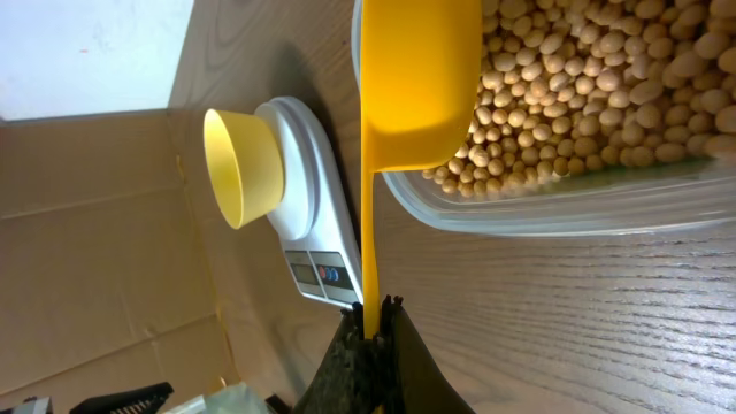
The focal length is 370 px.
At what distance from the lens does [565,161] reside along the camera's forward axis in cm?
13.5

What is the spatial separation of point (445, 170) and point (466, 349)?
15.8 centimetres

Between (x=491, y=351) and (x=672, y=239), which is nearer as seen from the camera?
(x=672, y=239)

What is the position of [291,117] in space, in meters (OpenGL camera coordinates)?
(-0.066, 0.079, -0.340)

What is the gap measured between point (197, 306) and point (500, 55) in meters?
1.091

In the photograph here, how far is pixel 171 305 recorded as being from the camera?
1.004 m

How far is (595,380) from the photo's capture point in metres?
0.190

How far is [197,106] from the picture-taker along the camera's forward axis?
74.3cm

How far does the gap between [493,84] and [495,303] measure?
0.467 ft

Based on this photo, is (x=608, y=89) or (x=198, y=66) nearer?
(x=608, y=89)

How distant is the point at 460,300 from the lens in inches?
10.09

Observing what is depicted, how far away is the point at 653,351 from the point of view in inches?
6.46

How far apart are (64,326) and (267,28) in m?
0.908

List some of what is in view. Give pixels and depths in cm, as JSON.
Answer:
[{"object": "scoop", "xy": [416, 81], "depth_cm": 9.6}, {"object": "beans", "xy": [575, 105], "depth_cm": 13.3}, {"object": "bowl", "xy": [243, 167], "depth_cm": 32.2}]

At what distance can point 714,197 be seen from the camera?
0.080 m

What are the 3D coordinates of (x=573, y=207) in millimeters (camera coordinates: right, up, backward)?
(60, -1, -107)

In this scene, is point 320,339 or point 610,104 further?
point 320,339

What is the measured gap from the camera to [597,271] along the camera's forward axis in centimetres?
17.7
